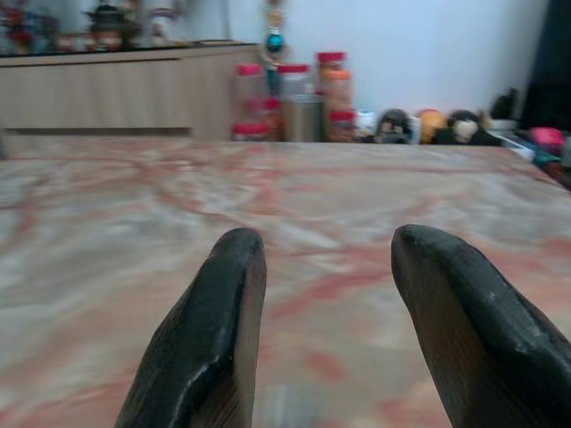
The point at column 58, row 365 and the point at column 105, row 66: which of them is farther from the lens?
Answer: the point at column 105, row 66
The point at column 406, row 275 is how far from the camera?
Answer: 3.7 in
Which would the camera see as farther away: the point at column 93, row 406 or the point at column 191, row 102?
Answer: the point at column 191, row 102
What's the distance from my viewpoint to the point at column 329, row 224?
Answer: 15.3 in
